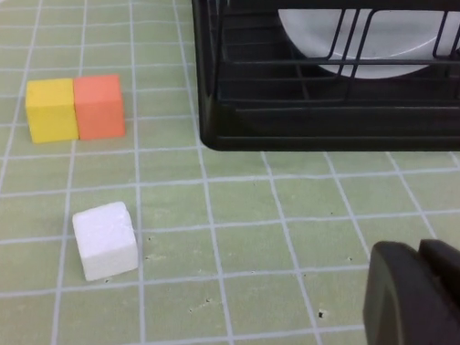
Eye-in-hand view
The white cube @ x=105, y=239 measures 3.6cm across.
